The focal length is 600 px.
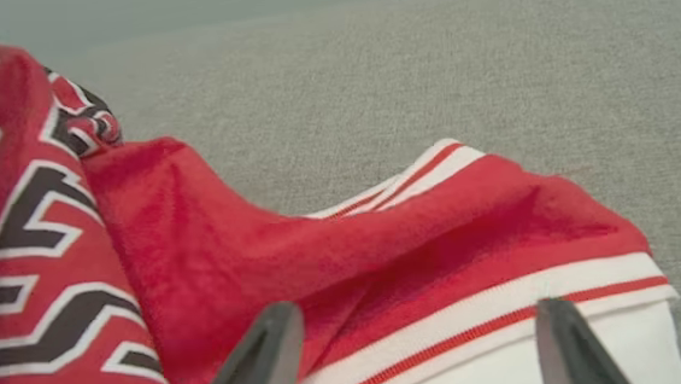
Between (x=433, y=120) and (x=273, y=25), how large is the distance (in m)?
0.19

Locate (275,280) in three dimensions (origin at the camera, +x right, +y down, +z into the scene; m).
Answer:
(-0.017, 0.024, 0.161)

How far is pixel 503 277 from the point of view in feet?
0.53

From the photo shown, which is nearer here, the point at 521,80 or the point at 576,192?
the point at 576,192

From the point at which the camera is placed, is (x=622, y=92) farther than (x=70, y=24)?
No

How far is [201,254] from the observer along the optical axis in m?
0.17

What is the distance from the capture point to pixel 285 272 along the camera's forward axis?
0.530 feet

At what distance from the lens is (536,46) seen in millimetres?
288

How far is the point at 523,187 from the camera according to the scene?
167 mm

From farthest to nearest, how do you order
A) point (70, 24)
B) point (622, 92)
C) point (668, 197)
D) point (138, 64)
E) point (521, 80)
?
point (70, 24) → point (138, 64) → point (521, 80) → point (622, 92) → point (668, 197)

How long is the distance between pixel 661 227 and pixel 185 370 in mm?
149

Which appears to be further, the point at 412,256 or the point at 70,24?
the point at 70,24

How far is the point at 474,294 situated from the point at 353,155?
0.10 metres

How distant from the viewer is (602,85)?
24.7cm

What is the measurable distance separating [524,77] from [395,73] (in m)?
0.06

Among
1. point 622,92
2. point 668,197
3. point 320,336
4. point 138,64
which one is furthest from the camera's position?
point 138,64

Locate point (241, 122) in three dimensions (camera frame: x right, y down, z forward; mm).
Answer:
(-46, -31, 292)

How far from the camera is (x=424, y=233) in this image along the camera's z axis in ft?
0.54

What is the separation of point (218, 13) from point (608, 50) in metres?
0.58

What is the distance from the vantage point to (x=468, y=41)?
0.31 meters

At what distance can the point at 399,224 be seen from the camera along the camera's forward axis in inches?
6.45

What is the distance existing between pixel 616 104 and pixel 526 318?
0.399 ft

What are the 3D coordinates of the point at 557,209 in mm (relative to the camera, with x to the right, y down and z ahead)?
(63, 5, 168)
